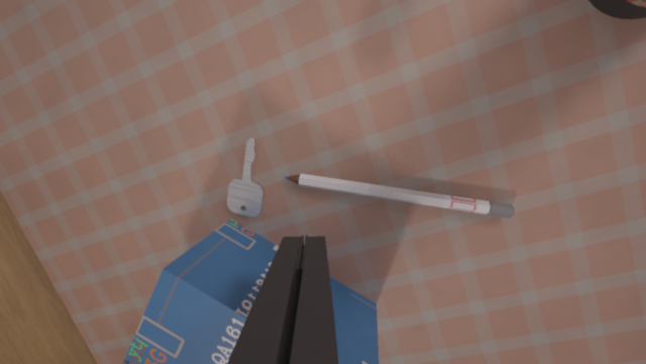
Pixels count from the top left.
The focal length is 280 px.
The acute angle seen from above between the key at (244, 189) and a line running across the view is 79 degrees.
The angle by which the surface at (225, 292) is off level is 90 degrees.
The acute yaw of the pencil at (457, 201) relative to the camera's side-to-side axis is 7 degrees.
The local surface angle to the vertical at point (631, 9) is 0 degrees.
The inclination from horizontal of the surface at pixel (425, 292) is 0 degrees.
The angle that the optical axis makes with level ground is 74 degrees.
